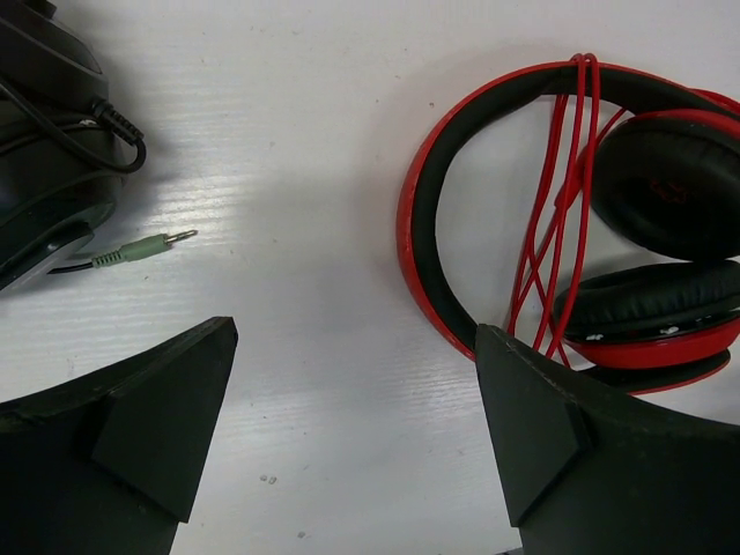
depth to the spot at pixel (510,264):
26.7 centimetres.
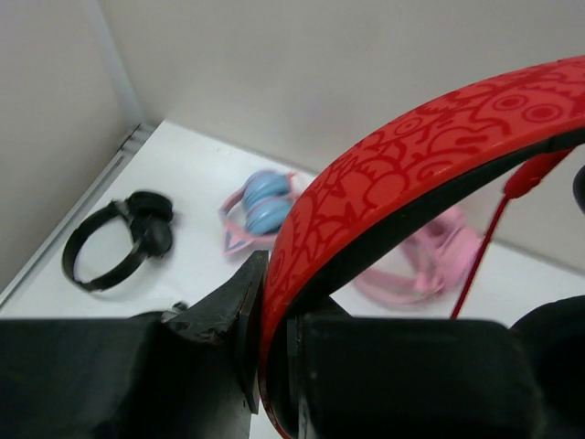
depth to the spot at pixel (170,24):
52.6 centimetres.
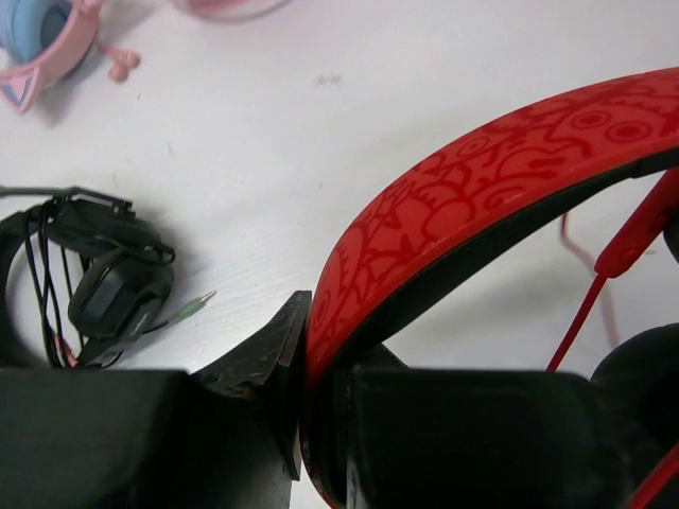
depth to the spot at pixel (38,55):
40.9 centimetres.
